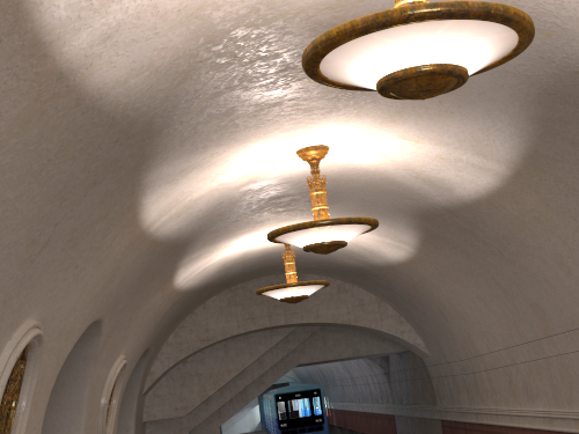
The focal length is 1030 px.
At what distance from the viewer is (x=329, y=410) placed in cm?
4246

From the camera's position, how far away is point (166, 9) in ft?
16.6

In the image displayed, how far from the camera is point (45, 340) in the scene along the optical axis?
8.34 m

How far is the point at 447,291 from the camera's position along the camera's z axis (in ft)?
47.6

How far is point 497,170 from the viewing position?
9.03 metres

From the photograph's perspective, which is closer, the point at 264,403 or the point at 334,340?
the point at 334,340

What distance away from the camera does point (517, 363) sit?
13.1 meters

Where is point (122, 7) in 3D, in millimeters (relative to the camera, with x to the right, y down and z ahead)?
(-740, -931, 4748)

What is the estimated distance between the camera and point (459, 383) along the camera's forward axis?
1713 centimetres

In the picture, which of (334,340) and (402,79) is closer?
(402,79)

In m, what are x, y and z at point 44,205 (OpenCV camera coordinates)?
(-1.44, -0.06, 6.25)

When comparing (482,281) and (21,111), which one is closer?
(21,111)

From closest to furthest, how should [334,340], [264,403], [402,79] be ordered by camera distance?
[402,79]
[334,340]
[264,403]

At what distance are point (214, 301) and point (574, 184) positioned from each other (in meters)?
11.1

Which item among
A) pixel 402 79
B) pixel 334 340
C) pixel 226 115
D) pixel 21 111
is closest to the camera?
pixel 402 79

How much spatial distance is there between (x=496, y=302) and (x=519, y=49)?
872 cm

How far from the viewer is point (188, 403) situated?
1911 centimetres

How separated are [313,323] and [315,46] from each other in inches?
583

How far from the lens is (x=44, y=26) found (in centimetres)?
437

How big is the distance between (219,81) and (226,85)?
0.13m

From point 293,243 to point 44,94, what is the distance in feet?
14.4

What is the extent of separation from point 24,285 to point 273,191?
172 inches

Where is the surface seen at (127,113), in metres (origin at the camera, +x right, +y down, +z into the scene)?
(-0.93, -0.60, 6.15)
